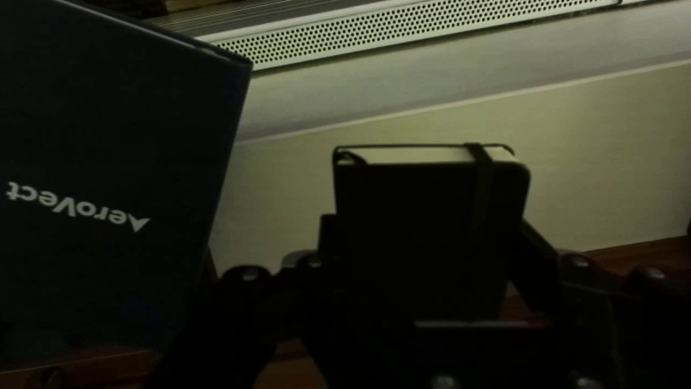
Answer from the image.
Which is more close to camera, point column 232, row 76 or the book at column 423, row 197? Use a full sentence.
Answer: Between the book at column 423, row 197 and point column 232, row 76, the nearer to the camera turns out to be the book at column 423, row 197.
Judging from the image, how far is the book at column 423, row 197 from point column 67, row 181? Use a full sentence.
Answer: The distance from the book at column 423, row 197 to point column 67, row 181 is 19.8 centimeters.
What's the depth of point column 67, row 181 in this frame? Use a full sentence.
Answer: In camera coordinates, point column 67, row 181 has a depth of 22.1 centimeters.
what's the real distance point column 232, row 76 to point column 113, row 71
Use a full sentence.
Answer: Measured in 3D, the distance from point column 232, row 76 to point column 113, row 71 is 5.6 centimeters.
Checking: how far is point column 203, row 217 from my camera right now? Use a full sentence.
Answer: Relative to the camera, point column 203, row 217 sits at a depth of 24.0 centimeters.
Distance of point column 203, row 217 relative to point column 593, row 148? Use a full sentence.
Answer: The vector from point column 593, row 148 to point column 203, row 217 has a length of 25.9 centimeters.
